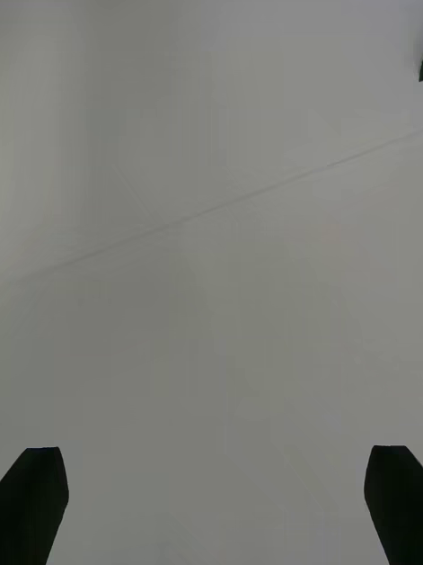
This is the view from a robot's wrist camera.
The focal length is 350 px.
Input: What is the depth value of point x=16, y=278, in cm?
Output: 38.5 centimetres
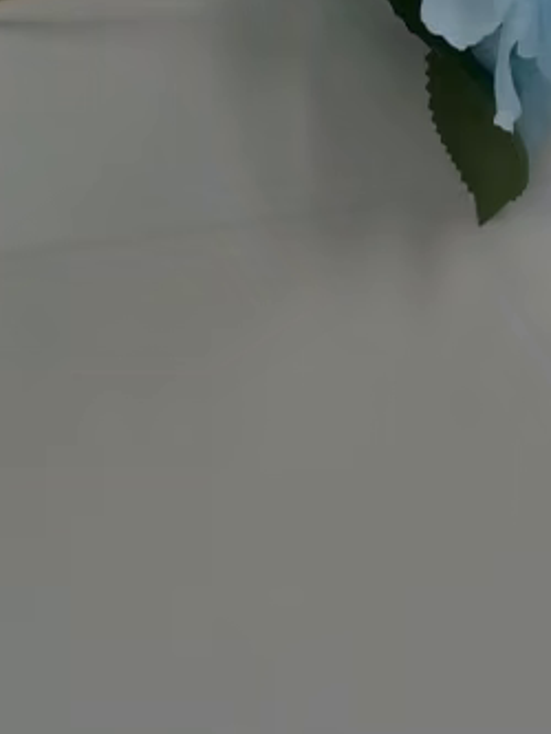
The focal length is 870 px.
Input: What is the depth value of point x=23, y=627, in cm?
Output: 30.2 centimetres
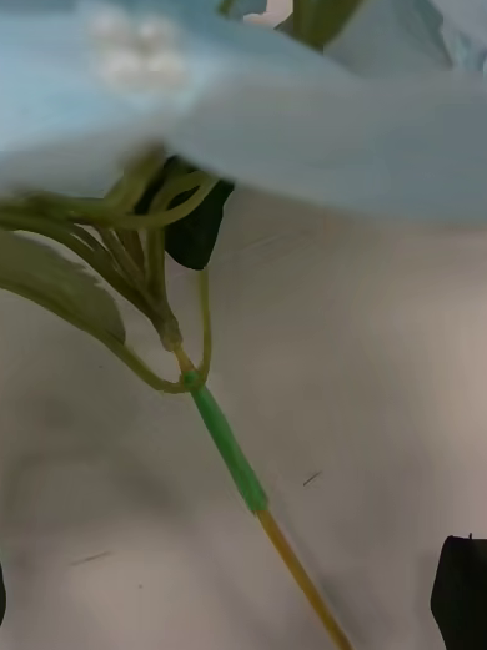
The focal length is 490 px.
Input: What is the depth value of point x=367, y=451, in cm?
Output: 12.4 centimetres
